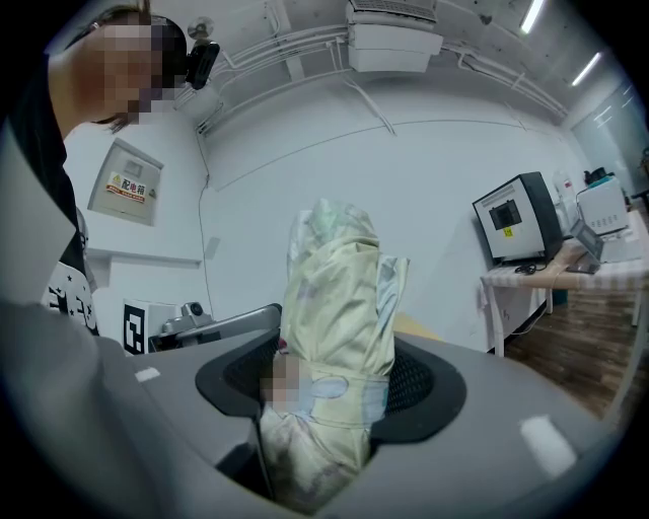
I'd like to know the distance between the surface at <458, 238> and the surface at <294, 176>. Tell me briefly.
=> ~129.0 cm
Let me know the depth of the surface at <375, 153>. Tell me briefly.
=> 102.7 cm.
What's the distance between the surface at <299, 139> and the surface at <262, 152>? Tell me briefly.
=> Estimated: 35.6 cm.
